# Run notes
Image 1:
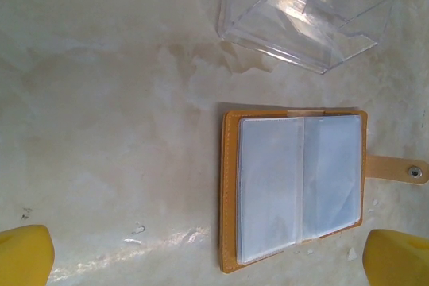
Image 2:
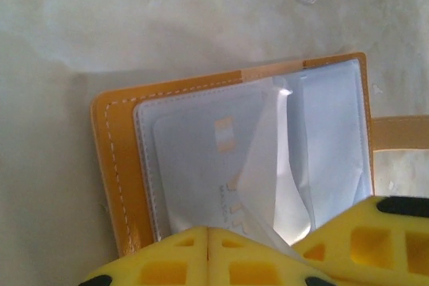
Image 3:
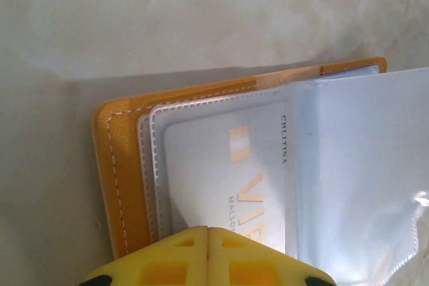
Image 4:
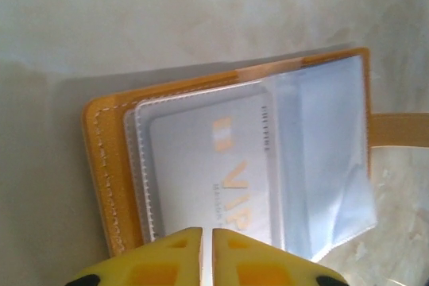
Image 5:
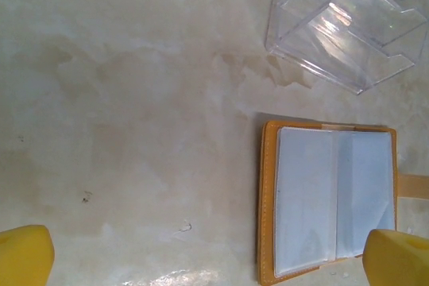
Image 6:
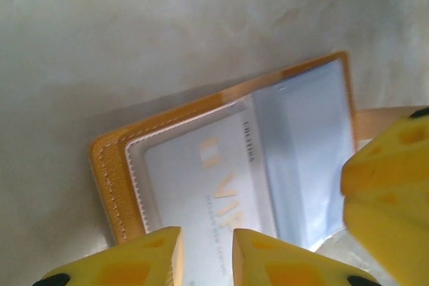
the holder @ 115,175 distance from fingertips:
37 mm
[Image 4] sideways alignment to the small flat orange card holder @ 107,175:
left 28 mm
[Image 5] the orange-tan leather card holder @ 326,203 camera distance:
221 mm
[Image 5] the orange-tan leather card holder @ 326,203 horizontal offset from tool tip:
right 84 mm
